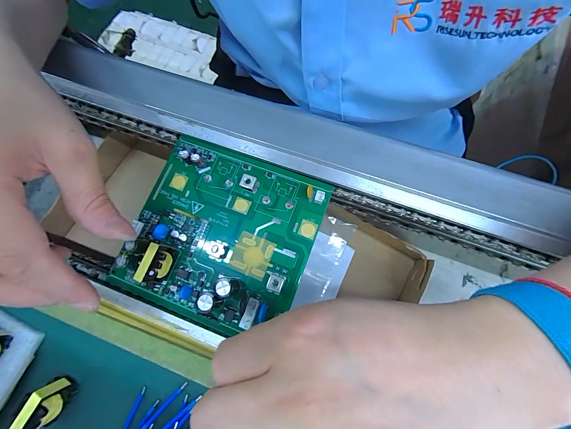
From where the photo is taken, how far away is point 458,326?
0.367 ft

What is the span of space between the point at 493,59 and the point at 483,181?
0.249 feet

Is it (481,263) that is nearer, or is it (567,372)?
(567,372)

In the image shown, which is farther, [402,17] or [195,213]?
[195,213]

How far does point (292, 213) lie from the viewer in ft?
0.678

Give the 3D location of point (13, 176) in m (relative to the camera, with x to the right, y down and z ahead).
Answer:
(-0.115, -0.016, 0.117)

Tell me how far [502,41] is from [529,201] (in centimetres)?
10.2

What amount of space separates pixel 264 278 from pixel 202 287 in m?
0.044

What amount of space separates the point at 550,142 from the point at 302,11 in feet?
1.465

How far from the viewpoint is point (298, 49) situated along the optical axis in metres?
0.189

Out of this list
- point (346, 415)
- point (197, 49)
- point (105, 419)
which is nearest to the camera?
point (346, 415)

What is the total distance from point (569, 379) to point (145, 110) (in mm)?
286

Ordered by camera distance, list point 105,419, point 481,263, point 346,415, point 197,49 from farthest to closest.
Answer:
point 197,49 → point 481,263 → point 105,419 → point 346,415

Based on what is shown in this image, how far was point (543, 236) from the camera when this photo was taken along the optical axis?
0.596 ft

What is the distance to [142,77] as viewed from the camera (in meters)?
0.238

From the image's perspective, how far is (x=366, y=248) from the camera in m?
0.310

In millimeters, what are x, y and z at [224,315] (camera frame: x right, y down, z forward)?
(-42, 68, 191)

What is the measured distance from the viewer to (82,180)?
14.3 cm

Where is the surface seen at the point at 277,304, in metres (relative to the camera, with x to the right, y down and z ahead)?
(-0.005, 0.061, 0.191)

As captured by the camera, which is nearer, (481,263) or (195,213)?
(195,213)

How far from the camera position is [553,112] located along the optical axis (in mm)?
430

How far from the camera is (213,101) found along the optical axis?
0.720 feet

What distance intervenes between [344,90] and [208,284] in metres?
0.174
